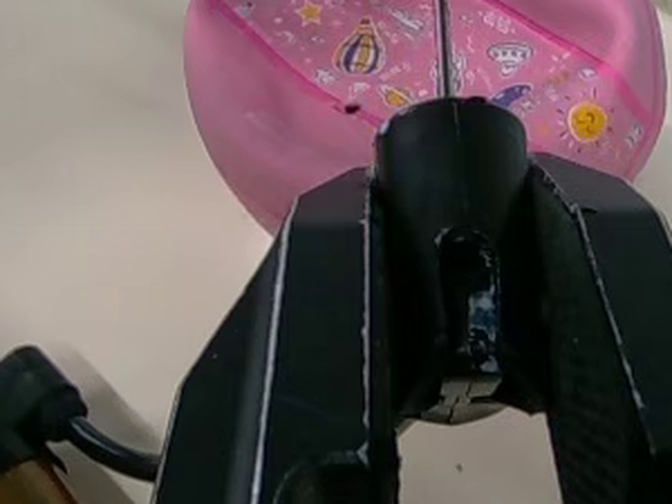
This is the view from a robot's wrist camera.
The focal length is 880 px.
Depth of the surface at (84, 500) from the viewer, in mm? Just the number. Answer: 266
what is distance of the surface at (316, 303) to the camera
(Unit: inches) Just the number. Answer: 2.8
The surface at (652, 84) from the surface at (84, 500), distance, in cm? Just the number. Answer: 20.5
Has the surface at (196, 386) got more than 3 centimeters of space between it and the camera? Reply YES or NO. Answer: YES
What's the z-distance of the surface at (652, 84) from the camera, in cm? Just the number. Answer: 25.0
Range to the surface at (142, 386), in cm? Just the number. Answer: 30.3
